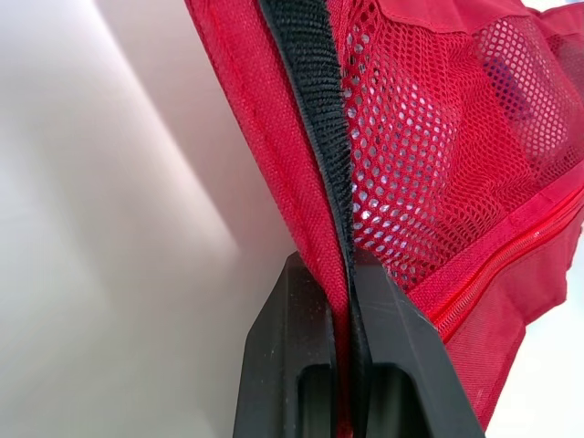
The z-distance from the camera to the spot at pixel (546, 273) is 0.15 m.
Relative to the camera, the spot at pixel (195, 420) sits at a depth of 0.08 m.
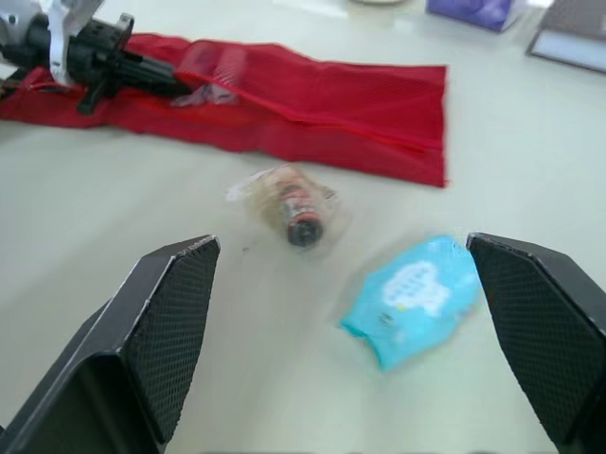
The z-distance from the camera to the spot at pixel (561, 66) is 0.44 m.
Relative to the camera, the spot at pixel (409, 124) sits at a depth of 0.35 m.
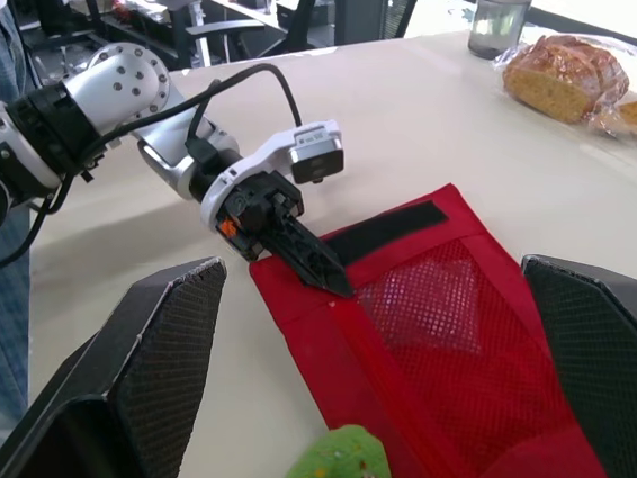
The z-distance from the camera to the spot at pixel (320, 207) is 0.40 m.
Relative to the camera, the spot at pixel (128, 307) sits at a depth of 0.07 m.
